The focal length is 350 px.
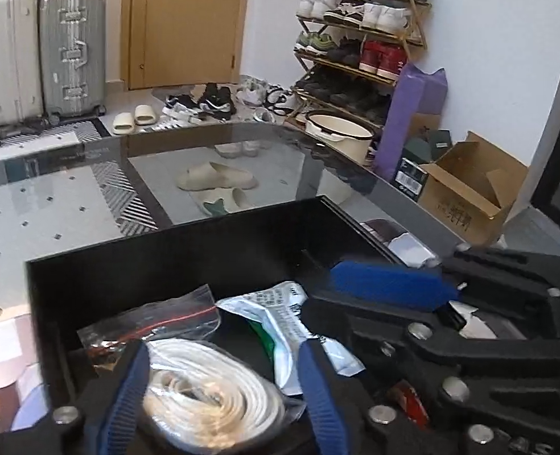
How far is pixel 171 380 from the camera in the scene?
152 mm

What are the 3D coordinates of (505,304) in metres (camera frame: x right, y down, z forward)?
(0.107, 0.032, 0.136)

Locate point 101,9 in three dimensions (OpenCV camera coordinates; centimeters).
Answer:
(-83.5, -113.2, 134.8)

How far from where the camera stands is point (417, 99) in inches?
51.54

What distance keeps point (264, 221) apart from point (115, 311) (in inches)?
3.80

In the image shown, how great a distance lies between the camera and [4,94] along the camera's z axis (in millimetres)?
1269

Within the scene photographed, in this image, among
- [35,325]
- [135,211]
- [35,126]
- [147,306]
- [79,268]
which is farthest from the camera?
[35,126]

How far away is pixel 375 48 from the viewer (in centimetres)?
142.4

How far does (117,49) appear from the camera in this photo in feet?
6.354

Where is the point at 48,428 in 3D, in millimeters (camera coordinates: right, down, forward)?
(-52, 46, 57)

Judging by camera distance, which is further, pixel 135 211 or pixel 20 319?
pixel 135 211

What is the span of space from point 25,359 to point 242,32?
278.6 cm

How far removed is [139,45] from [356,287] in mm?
2454

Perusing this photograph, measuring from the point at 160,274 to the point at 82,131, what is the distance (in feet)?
5.549

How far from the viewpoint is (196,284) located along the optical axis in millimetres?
188

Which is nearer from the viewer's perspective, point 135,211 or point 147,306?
point 147,306

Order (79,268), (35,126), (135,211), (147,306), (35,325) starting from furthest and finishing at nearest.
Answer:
(35,126)
(135,211)
(147,306)
(79,268)
(35,325)

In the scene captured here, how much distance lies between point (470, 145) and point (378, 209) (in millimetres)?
1174

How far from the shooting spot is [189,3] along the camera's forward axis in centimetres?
204.3

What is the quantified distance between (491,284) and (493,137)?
60.01 inches

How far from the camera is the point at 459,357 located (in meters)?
0.094

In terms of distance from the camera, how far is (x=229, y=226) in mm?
184

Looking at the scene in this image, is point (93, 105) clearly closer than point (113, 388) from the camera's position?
No
